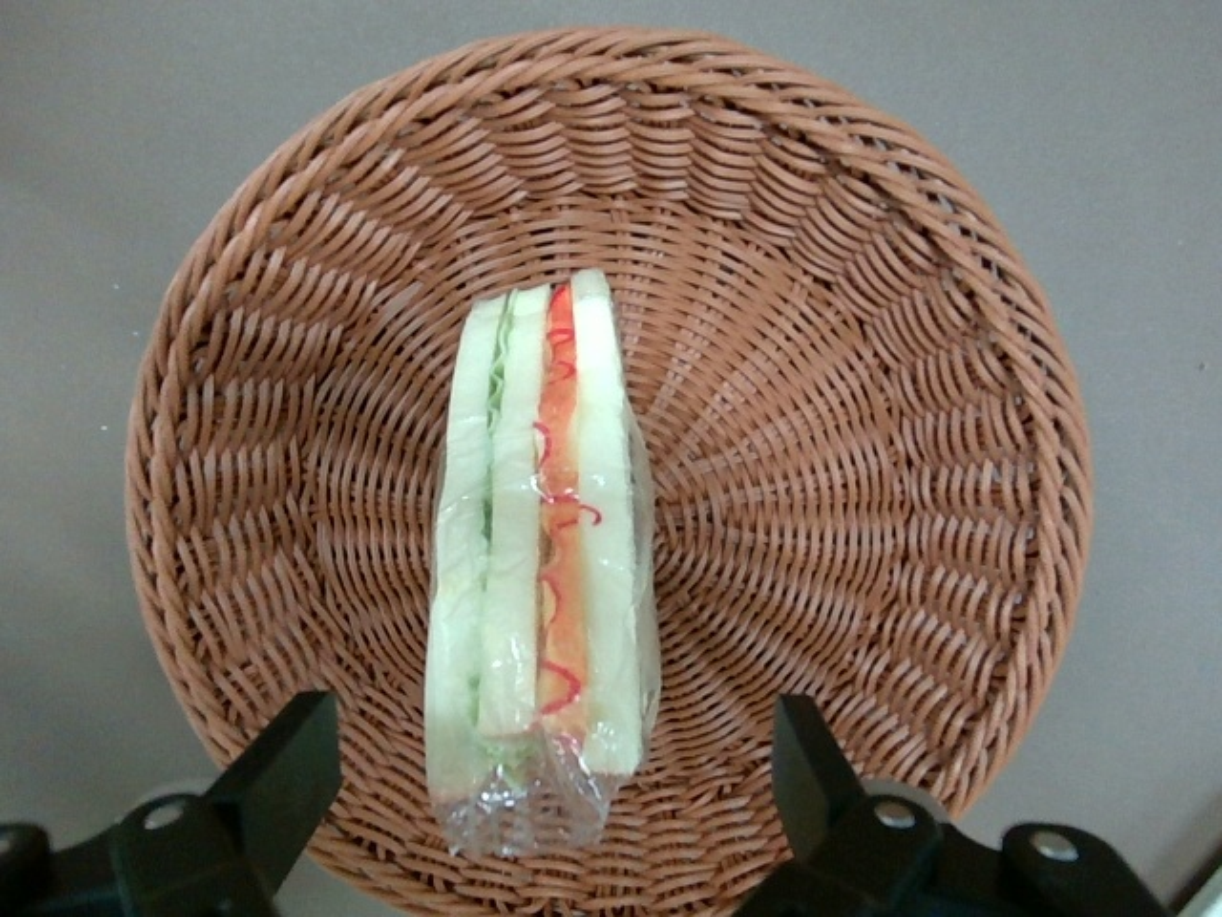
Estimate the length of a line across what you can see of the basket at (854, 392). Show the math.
Actual size ~ 28.6 cm
Edges: (126, 471), (1087, 471)
Apparent size = 1087 - 126 = 961 px
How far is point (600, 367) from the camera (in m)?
0.20
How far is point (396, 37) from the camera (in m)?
0.25
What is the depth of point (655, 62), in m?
0.20
